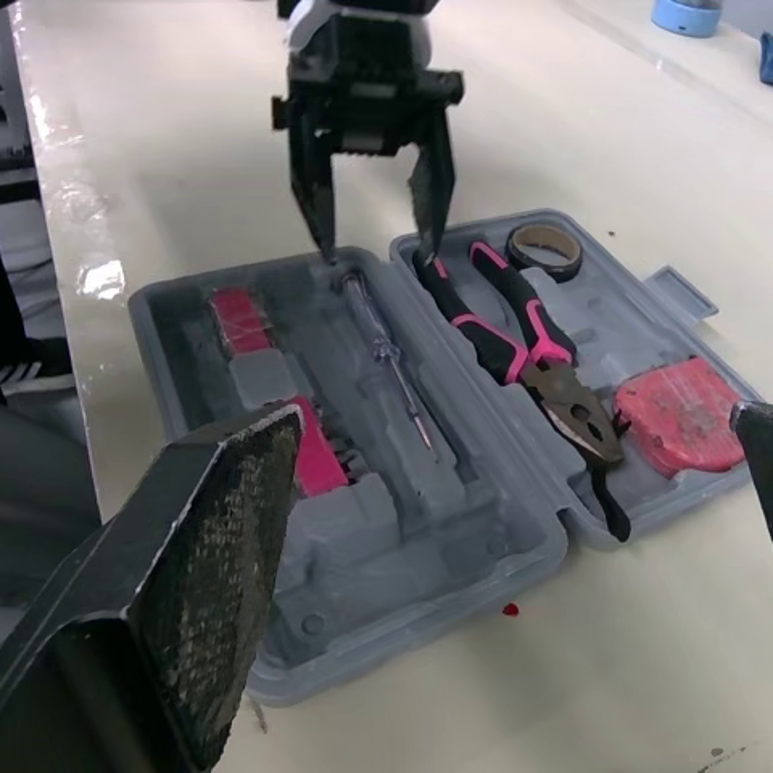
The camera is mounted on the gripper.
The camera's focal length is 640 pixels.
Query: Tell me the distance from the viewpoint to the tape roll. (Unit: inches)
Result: 14.1
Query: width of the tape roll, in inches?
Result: 1.7
